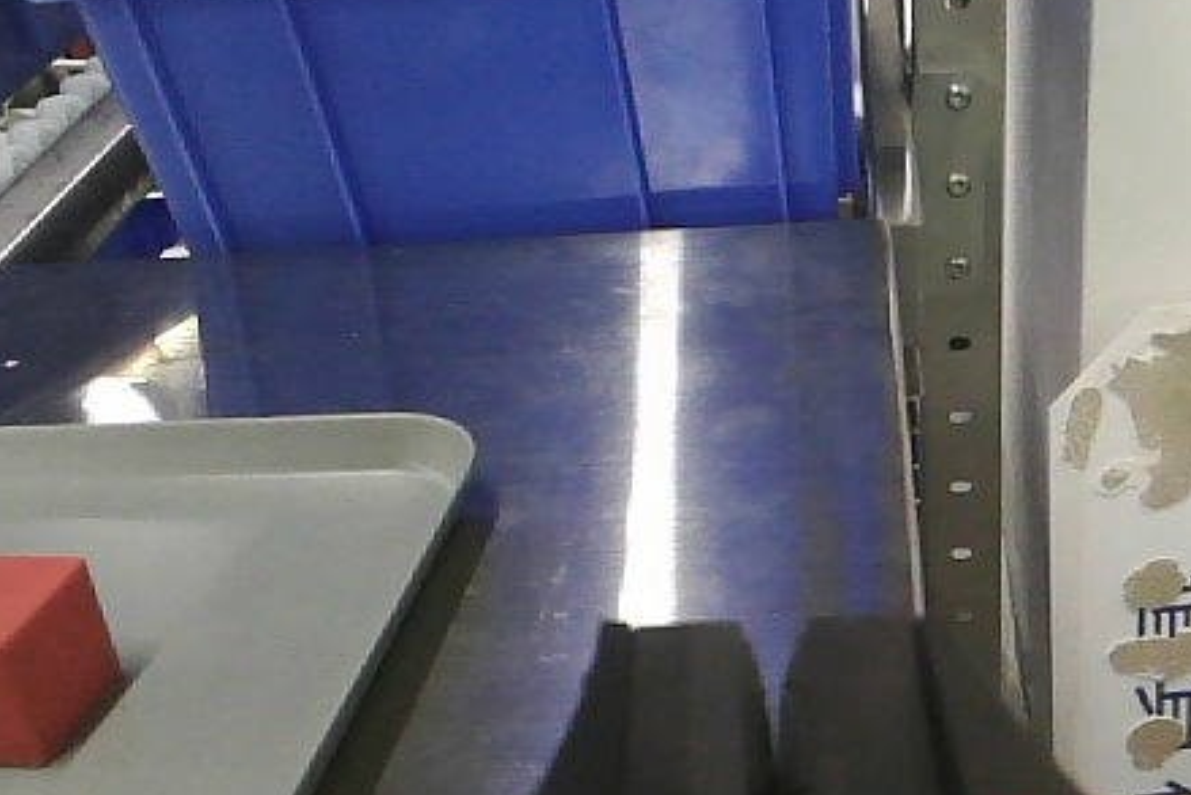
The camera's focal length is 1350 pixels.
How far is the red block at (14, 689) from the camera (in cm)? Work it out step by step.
Actual size ≈ 4.9 cm
Endpoints: (14, 554), (14, 766)
Size in pixels = 766 − 554 = 212 px
Distance from the camera = focal length × actual size / size in pixels = 1350 × 4.9 / 212 = 31.2 cm
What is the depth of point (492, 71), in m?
0.58
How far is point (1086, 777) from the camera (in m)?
0.94
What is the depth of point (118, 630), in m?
0.36
